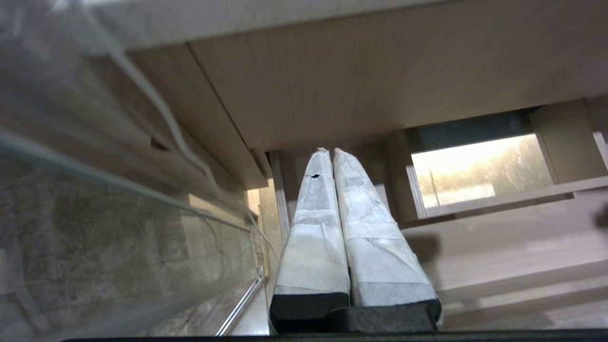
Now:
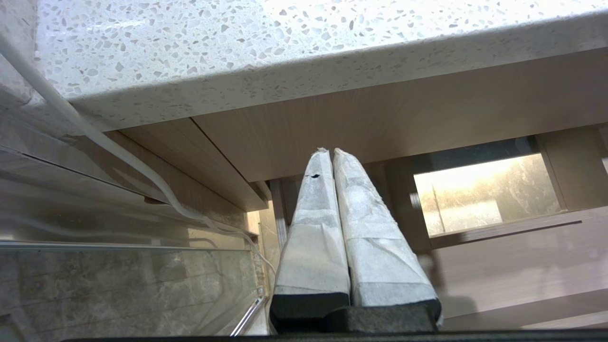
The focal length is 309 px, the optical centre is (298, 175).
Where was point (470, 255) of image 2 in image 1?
[466, 229]
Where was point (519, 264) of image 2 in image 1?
[513, 239]
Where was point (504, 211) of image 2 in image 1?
[499, 193]
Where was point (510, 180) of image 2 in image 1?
[506, 164]
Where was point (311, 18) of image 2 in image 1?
out of view
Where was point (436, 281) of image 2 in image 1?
[435, 255]
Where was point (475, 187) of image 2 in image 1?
[471, 167]
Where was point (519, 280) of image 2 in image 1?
[513, 253]
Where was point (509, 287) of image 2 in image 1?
[503, 260]
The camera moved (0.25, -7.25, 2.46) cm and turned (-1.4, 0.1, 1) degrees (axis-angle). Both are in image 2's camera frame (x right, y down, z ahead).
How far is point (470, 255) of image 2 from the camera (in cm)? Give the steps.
In image 1: (466, 229)
Lens distortion: small
Corrected for the turn = (466, 229) rotated by (1.4, -0.1, -1) degrees = (466, 218)
Disparity in y = 218 - 255 = -37 px
Pixels from centre = 218 - 175 = 43 px
Depth = (focal length × move down - pixels from centre × move ahead) / disparity = (309 × (-7.25) - 43 × 2.46) / (-37) = (-2240.25 - 105.78) / (-37) = -2346.03 / (-37) = 63.4 cm
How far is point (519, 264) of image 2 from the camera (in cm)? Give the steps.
In image 1: (513, 239)
Lens distortion: small
Corrected for the turn = (513, 239) rotated by (1.4, -0.1, -1) degrees = (512, 227)
Disparity in y = 227 - 264 = -37 px
Pixels from centre = 227 - 175 = 52 px
Depth = (focal length × move down - pixels from centre × move ahead) / disparity = (309 × (-7.25) - 52 × 2.46) / (-37) = (-2240.25 - 127.92) / (-37) = -2368.17 / (-37) = 64.0 cm
